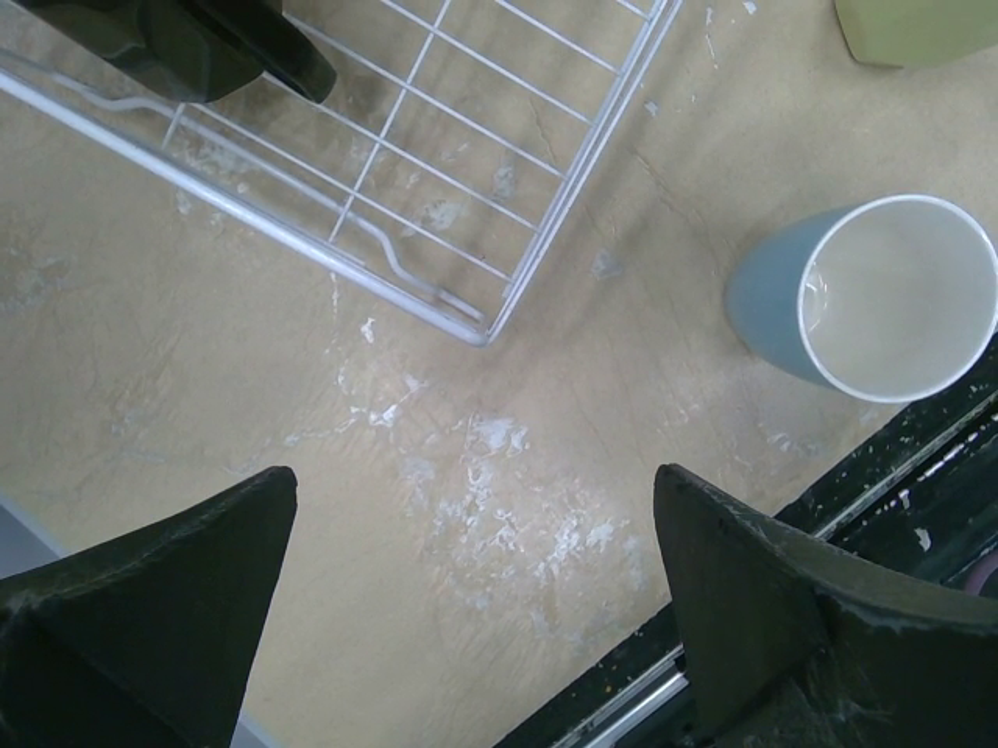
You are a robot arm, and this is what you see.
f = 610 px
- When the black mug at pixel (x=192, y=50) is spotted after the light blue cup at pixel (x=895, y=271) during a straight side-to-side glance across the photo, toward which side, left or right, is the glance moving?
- left
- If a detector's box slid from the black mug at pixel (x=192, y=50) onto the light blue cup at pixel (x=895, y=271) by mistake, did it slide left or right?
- right
